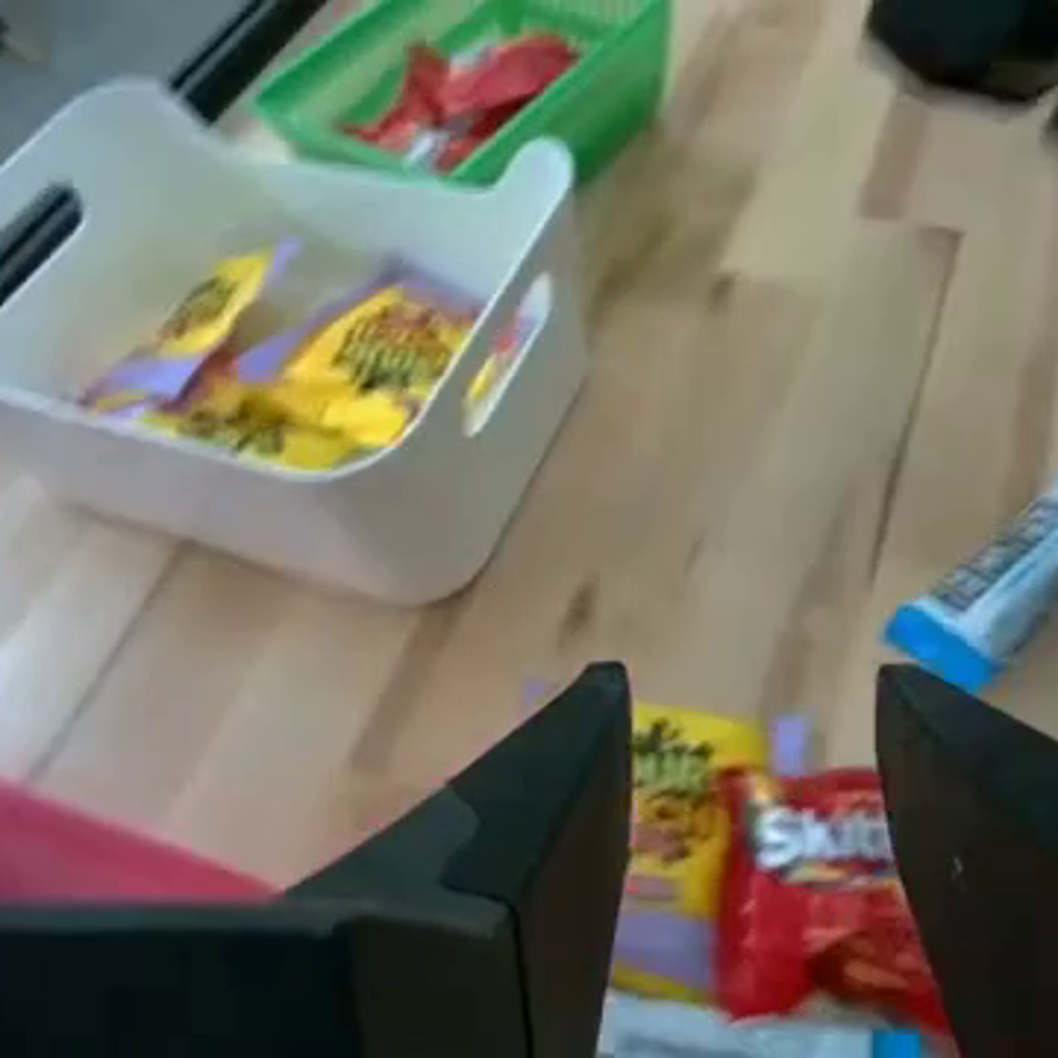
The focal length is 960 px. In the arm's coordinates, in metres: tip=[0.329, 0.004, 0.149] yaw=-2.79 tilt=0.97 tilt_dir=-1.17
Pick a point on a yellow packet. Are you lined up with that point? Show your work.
Yellow packet: at (677, 792)
Spot straight below the gripper: (754, 957)
Offset right in the picture ~ -0.018 m
Offset up in the picture ~ 0.042 m
Picture right, in the arm's axes = (cos(yaw), sin(yaw)) = (cos(-2.79), sin(-2.79)) = (-0.939, -0.344)
Picture up, in the arm's axes = (-sin(yaw), cos(yaw)) = (0.344, -0.939)
Move = offset right * picture right + offset up * picture up = -0.018 * (-0.939, -0.344) + 0.042 * (0.344, -0.939) = (0.031, -0.033) m
New position = tip + move = (0.329, 0.004) + (0.031, -0.033) = (0.360, -0.029) m
Distance to move = sqrt(0.031**2 + (-0.033)**2) = 0.045 m
Lined up (within 0.02 m)? 0.045 >= 0.02, so no
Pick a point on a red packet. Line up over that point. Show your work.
Red packet: at (824, 880)
Spot straight below the gripper: (754, 957)
Offset right in the picture ~ 0.018 m
Offset up in the picture ~ 0.017 m
Picture right, in the arm's axes = (cos(yaw), sin(yaw)) = (cos(-2.79), sin(-2.79)) = (-0.939, -0.344)
Picture up, in the arm's axes = (-sin(yaw), cos(yaw)) = (0.344, -0.939)
Move = offset right * picture right + offset up * picture up = 0.018 * (-0.939, -0.344) + 0.017 * (0.344, -0.939) = (-0.011, -0.022) m
New position = tip + move = (0.329, 0.004) + (-0.011, -0.022) = (0.318, -0.018) m
Distance to move = sqrt((-0.011)**2 + (-0.022)**2) = 0.025 m
Lined up before the move (within 0.02 m)? 0.025 >= 0.02, so no
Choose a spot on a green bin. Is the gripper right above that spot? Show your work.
Green bin: at (574, 86)
Spot straight below the gripper: (754, 957)
Offset right in the picture ~ -0.054 m
Offset up in the picture ~ 0.305 m
Picture right, in the arm's axes = (cos(yaw), sin(yaw)) = (cos(-2.79), sin(-2.79)) = (-0.939, -0.344)
Picture up, in the arm's axes = (-sin(yaw), cos(yaw)) = (0.344, -0.939)
Move = offset right * picture right + offset up * picture up = -0.054 * (-0.939, -0.344) + 0.305 * (0.344, -0.939) = (0.156, -0.268) m
New position = tip + move = (0.329, 0.004) + (0.156, -0.268) = (0.485, -0.264) m
Distance to move = sqrt(0.156**2 + (-0.268)**2) = 0.310 m
Lined up (within 0.02 m)? 0.310 >= 0.02, so no
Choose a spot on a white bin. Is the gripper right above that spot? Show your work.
White bin: at (163, 442)
Spot straight below the gripper: (754, 957)
Offset right in the picture ~ -0.144 m
Offset up in the picture ~ 0.112 m
Picture right, in the arm's axes = (cos(yaw), sin(yaw)) = (cos(-2.79), sin(-2.79)) = (-0.939, -0.344)
Picture up, in the arm's axes = (-sin(yaw), cos(yaw)) = (0.344, -0.939)
Move = offset right * picture right + offset up * picture up = -0.144 * (-0.939, -0.344) + 0.112 * (0.344, -0.939) = (0.174, -0.056) m
New position = tip + move = (0.329, 0.004) + (0.174, -0.056) = (0.503, -0.052) m
Distance to move = sqrt(0.174**2 + (-0.056)**2) = 0.183 m
Lined up (within 0.02 m)? 0.183 >= 0.02, so no
